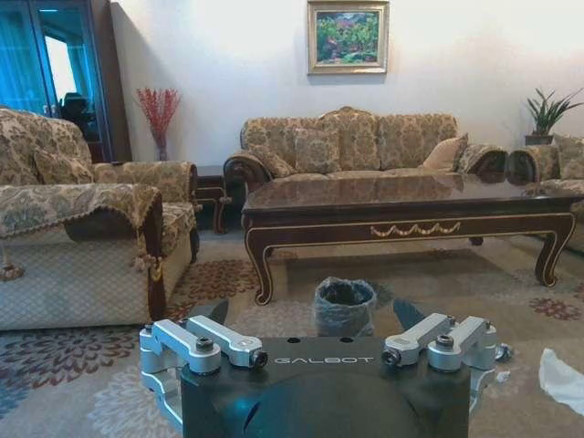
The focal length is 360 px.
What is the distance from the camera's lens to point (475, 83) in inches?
142.99

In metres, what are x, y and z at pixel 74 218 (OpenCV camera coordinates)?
(-0.800, -0.020, 1.302)

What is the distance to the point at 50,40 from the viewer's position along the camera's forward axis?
2980mm

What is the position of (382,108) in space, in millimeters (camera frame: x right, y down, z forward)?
(902, -1176, 3640)

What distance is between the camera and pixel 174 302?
6.182 ft

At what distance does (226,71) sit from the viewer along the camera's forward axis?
3.456 m

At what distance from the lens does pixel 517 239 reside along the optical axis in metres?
2.620

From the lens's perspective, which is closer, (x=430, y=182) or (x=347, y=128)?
(x=430, y=182)

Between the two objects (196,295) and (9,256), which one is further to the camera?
(196,295)

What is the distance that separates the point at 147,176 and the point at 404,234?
1.566 metres

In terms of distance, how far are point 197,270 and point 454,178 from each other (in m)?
1.796

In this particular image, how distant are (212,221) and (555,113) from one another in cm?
340.5

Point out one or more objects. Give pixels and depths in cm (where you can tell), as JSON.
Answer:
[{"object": "table", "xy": [411, 205], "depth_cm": 171.6}, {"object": "bin", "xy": [344, 306]}, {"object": "paper", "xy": [563, 378], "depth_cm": 121.3}]

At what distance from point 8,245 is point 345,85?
3089 millimetres

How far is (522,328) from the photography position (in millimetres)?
1545

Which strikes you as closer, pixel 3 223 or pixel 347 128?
pixel 3 223

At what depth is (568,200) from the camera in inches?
69.24

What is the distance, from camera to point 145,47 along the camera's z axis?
3353 millimetres
